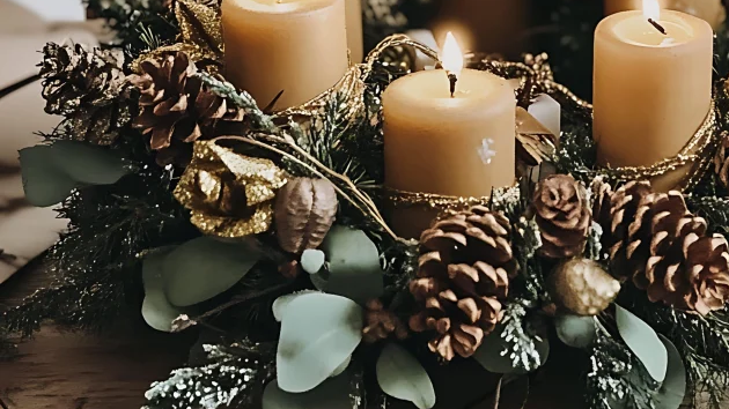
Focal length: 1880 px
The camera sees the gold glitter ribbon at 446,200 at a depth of 0.915m.
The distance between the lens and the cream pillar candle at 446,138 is 0.906m.
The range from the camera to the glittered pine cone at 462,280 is 0.867m.
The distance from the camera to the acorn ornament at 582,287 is 0.880m.
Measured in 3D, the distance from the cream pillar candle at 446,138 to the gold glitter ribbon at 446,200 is 0.032m.
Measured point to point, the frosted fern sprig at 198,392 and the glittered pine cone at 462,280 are 0.132m apart.
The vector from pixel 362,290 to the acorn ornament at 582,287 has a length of 0.105m.
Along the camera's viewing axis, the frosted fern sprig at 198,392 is 0.866m out.
